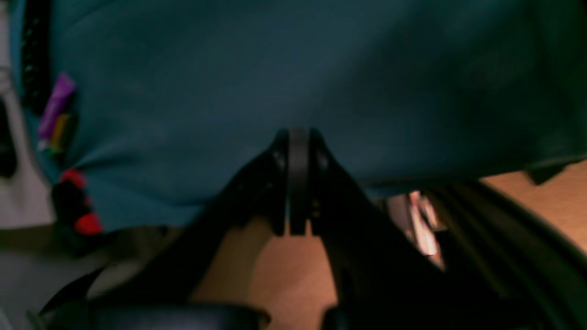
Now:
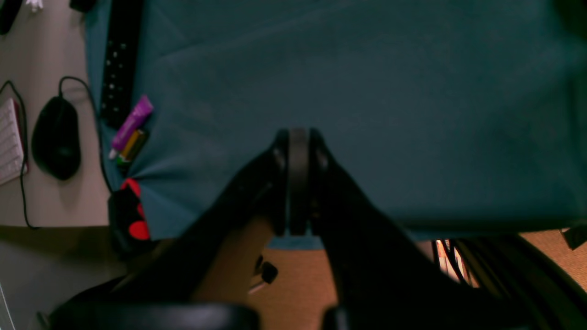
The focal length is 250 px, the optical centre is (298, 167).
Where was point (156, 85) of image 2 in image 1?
[74, 58]
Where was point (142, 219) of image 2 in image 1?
[91, 212]
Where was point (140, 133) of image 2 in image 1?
[66, 117]
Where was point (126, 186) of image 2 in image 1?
[65, 178]
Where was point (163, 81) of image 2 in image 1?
[82, 53]
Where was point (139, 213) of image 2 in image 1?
[87, 206]
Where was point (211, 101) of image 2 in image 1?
[141, 72]
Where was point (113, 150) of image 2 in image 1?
[41, 140]
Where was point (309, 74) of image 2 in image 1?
[246, 30]
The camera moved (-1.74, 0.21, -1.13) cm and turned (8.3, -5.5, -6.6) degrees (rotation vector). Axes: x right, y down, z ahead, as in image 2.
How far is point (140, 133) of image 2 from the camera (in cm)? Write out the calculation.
In image 1: (66, 117)
Lens distortion: small
Corrected for the turn = (66, 117) rotated by (-8.3, 5.5, 6.6) degrees = (116, 134)
Disparity in x = 116 - 140 = -24 px
Pixels from centre = 116 - 298 = -182 px
Depth = (focal length × move right - pixels from centre × move ahead) / disparity = (250 × (-1.74) - (-182) × (-1.13)) / (-24) = (-435 - 205.66) / (-24) = -640.66 / (-24) = 26.7 cm
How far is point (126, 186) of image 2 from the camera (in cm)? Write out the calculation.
In image 1: (65, 178)
Lens distortion: small
Corrected for the turn = (65, 178) rotated by (-8.3, 5.5, 6.6) degrees = (103, 188)
Disparity in x = 103 - 126 = -23 px
Pixels from centre = 103 - 298 = -195 px
Depth = (focal length × move right - pixels from centre × move ahead) / disparity = (250 × (-1.74) - (-195) × (-1.13)) / (-23) = (-435 - 220.35) / (-23) = -655.35 / (-23) = 28.5 cm
